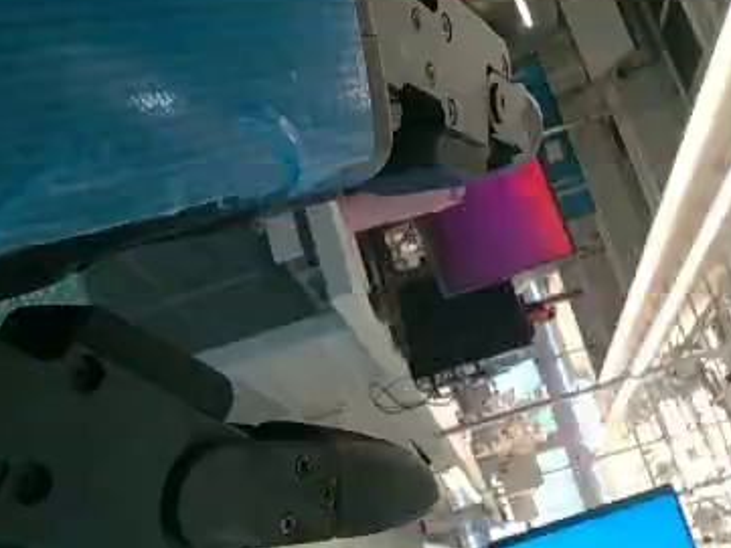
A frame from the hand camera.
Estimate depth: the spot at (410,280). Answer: 90.2 in
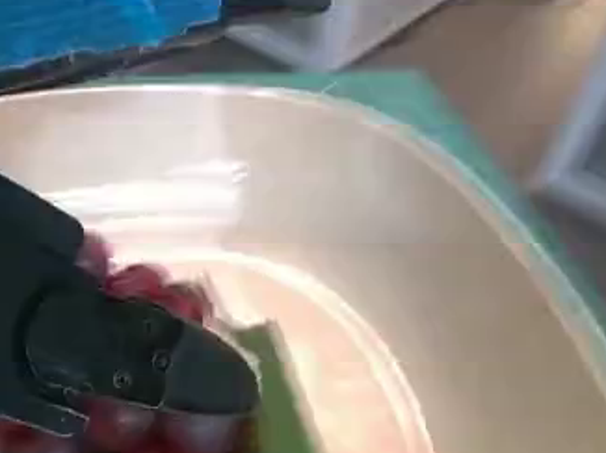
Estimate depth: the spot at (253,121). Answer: 11.4 in
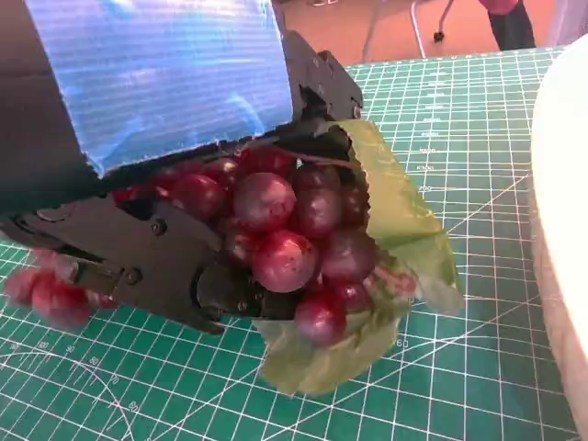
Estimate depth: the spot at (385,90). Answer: 10.1 in
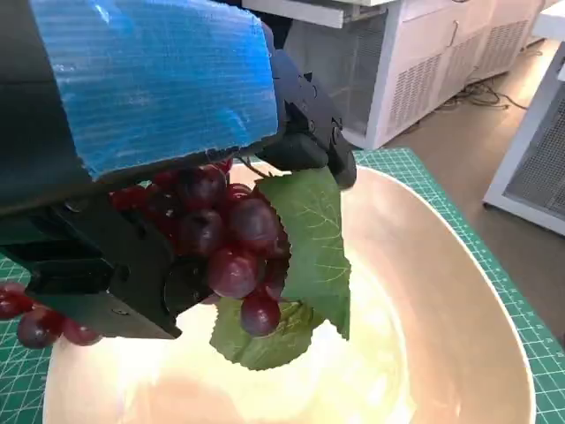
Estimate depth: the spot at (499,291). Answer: 10.2 in
